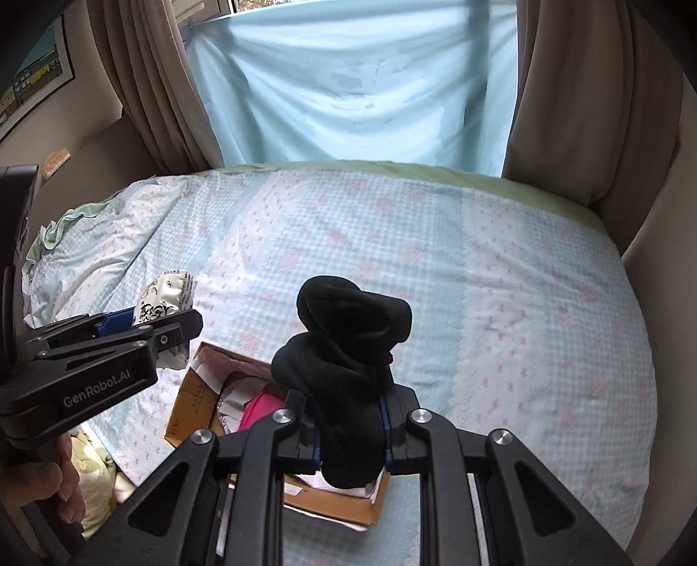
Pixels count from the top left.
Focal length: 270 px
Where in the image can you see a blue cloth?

348,87

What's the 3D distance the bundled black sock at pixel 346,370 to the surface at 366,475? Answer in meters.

About 0.045 m

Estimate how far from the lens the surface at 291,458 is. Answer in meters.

About 0.065 m

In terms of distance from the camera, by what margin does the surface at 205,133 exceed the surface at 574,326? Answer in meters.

About 0.447 m

